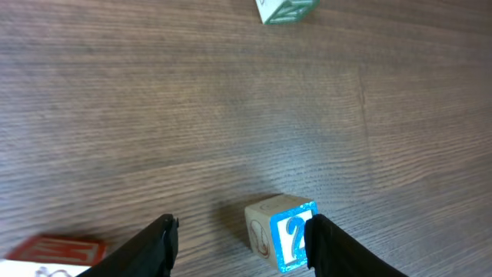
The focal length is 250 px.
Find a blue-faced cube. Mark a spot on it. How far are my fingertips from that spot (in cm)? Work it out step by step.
Where the fingertips would meet: pixel (243, 227), depth ≈ 9.5 cm
Blue-faced cube: pixel (277, 216), depth ≈ 12.3 cm
Forward = object depth - fingertip depth = 12.3 - 9.5 = 2.8 cm
Right of the fingertips ≈ 1.6 cm
Down from the fingertips ≈ 0.4 cm
Straight-line distance = √(forward² + right² + down²) = √(2.8² + 1.6² + 0.4²) = 3.2 cm
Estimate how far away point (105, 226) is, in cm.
11.8
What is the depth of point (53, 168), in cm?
11.2
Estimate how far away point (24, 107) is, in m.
0.110
